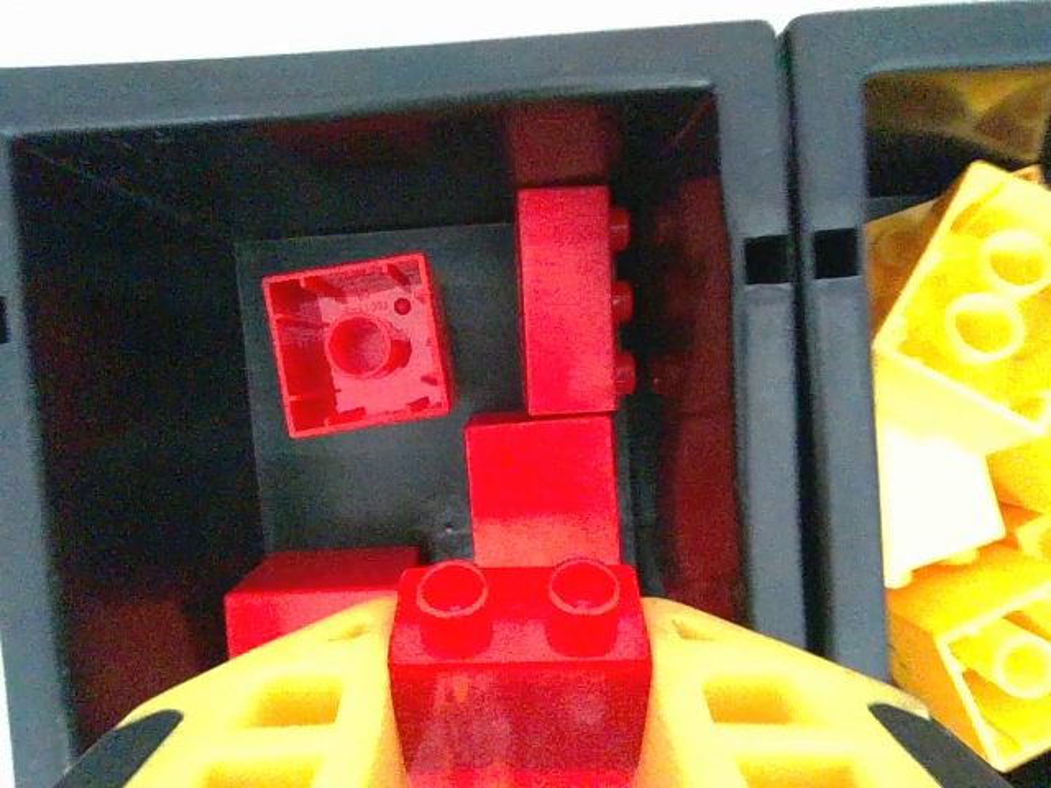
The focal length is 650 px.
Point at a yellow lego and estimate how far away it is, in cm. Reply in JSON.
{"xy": [961, 345], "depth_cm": 12.0}
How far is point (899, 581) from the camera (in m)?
0.143
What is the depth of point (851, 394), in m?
0.094
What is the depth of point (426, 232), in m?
0.166
